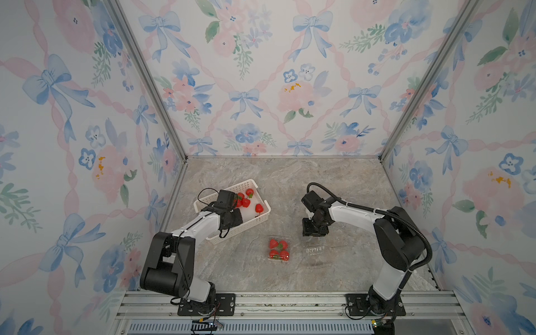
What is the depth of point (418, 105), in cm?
97.4
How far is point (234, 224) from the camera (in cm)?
84.1
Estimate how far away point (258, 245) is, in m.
0.903
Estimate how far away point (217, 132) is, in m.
1.134
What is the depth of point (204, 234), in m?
0.565
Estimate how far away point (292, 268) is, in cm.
84.3
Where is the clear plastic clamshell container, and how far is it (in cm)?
(279, 249), 87.1 cm
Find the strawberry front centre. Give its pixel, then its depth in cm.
(284, 255), 83.8 cm
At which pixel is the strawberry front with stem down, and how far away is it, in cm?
(274, 254), 84.3 cm
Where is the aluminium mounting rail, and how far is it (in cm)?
(249, 305), 77.2 cm
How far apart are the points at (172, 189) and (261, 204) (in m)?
0.528
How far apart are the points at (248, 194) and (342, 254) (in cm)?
50.7
